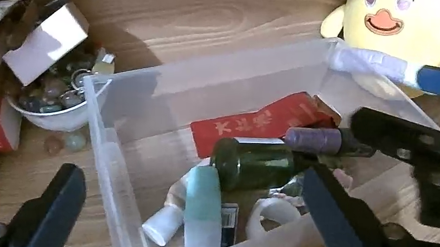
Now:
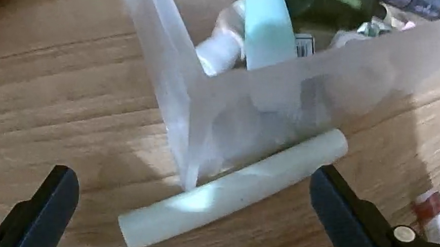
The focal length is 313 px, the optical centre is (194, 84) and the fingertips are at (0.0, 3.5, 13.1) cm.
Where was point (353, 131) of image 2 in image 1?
out of view
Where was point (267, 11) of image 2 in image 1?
[202, 188]
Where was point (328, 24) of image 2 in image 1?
[256, 189]
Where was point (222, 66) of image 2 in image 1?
[167, 232]
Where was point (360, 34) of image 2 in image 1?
[283, 193]
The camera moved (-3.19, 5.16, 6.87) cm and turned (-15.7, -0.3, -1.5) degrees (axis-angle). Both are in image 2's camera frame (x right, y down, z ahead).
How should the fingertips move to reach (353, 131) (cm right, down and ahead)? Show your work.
Same point in image 1: out of view, so can't triangulate
Depth ≈ 15.1 cm
Right of the camera ≈ 8.6 cm
Down from the camera ≈ 2.5 cm
Offset = (right, down, depth) − fingertips = (8.6, 2.5, 15.1) − (0.0, 3.5, 13.1) = (8.6, -1.0, 2.0) cm
Between the fingers? no
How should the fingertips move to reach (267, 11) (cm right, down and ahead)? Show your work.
Same point in image 1: (202, 188)
Lens distortion: too large to triangulate
Depth ≈ 15.2 cm
Right of the camera ≈ 3.7 cm
Down from the camera ≈ -3.7 cm
Offset = (right, down, depth) − fingertips = (3.7, -3.7, 15.2) − (0.0, 3.5, 13.1) = (3.7, -7.2, 2.1) cm
Between the fingers? no
